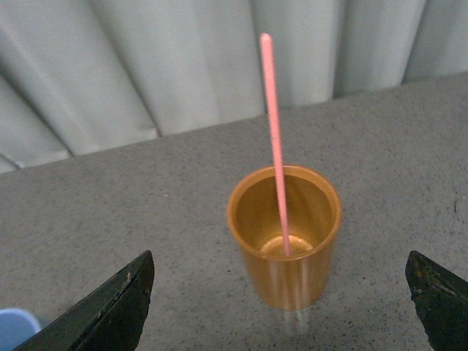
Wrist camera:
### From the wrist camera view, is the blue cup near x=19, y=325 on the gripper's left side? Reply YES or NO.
YES.

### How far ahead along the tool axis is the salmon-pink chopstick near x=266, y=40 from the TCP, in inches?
5.7

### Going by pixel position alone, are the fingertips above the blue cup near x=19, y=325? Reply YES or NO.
YES.

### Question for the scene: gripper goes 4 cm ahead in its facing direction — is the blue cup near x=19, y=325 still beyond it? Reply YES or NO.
YES.

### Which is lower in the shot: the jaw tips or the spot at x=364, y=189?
The jaw tips.

